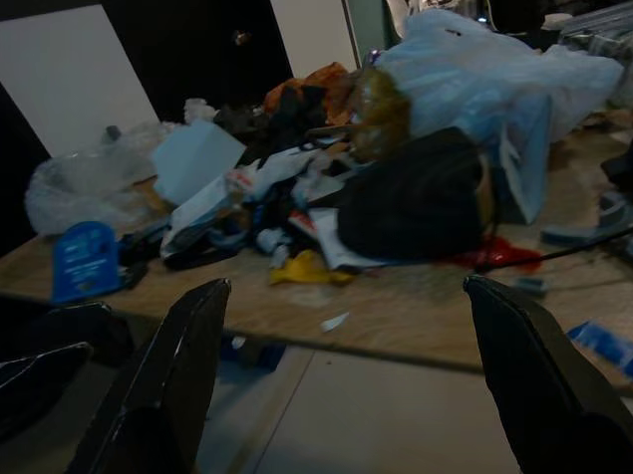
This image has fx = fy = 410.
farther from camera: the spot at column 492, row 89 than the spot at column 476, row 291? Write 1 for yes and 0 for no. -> 1
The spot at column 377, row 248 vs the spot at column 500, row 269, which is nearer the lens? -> The spot at column 500, row 269.
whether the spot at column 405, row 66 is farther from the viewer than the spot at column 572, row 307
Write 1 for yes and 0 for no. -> 1
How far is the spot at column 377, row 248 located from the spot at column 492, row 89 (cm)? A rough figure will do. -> 16 centimetres.
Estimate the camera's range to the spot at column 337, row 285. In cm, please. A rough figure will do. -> 30 centimetres.
